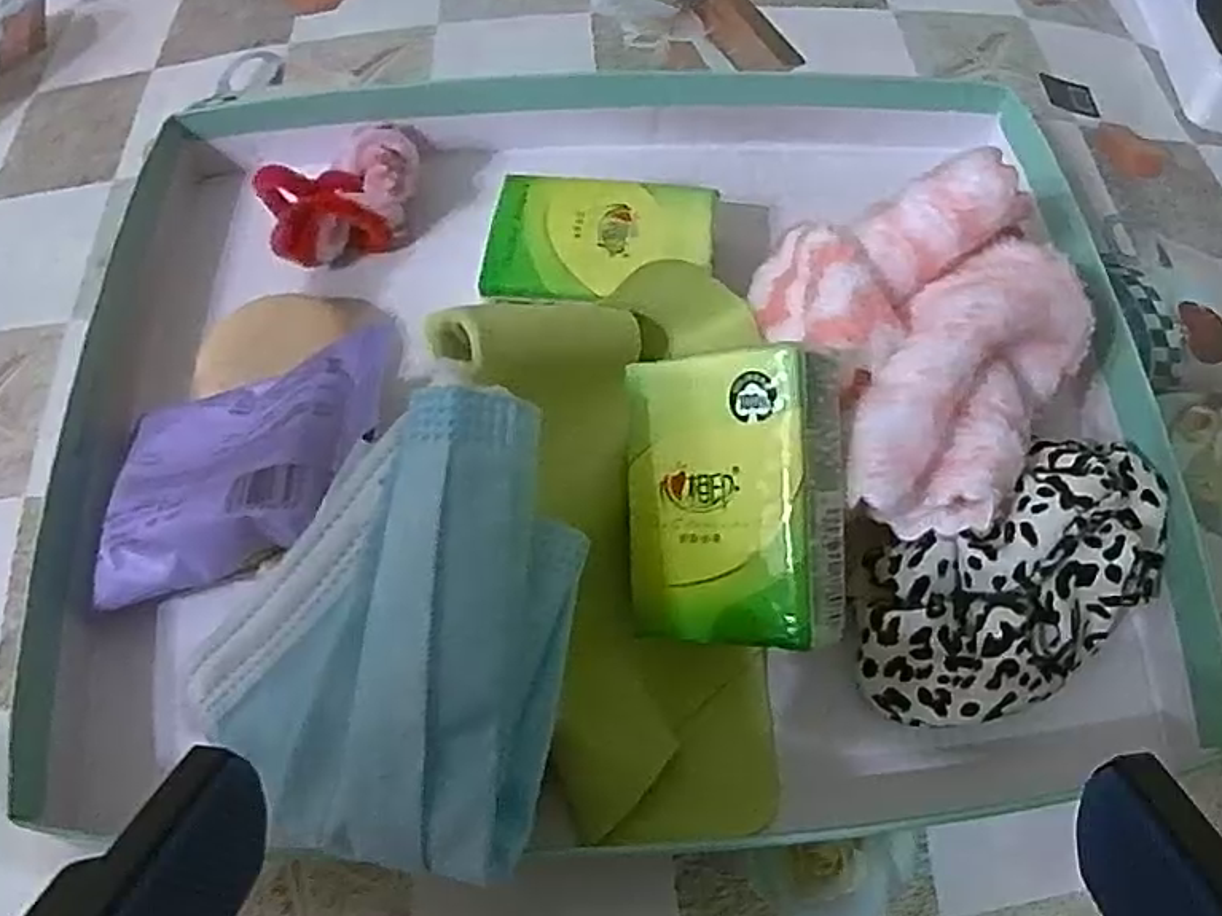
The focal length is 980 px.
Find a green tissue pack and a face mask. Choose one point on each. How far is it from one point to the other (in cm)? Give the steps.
Green tissue pack: at (728, 434), depth ≈ 20.6 cm
Face mask: at (392, 679), depth ≈ 16.3 cm
Difference in the image plane ≈ 7.5 cm
Depth difference = 20.6 - 16.3 = 4.3 cm
Distance = √(difference in the image plane² + depth difference²) = √(7.5² + 4.3²) = 8.6 cm
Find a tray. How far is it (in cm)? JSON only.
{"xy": [101, 722], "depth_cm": 21.9}
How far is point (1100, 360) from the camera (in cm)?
27.0
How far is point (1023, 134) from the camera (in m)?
0.306
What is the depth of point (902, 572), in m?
0.228
